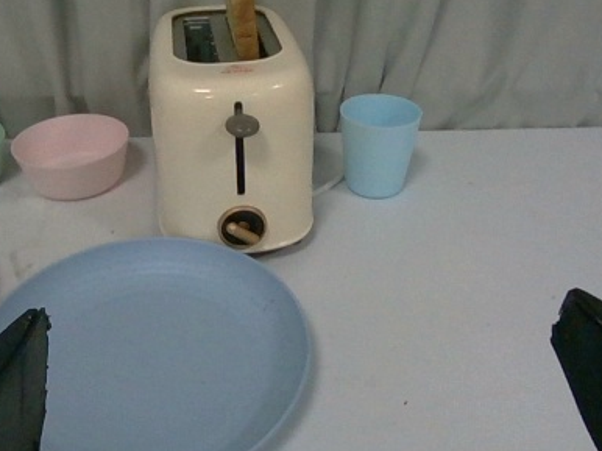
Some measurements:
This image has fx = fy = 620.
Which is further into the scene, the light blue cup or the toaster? The light blue cup.
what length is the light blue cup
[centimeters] ~10.3 cm.
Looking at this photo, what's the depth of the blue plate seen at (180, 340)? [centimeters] ~44.4 cm.
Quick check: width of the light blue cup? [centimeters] ~6.5 cm.
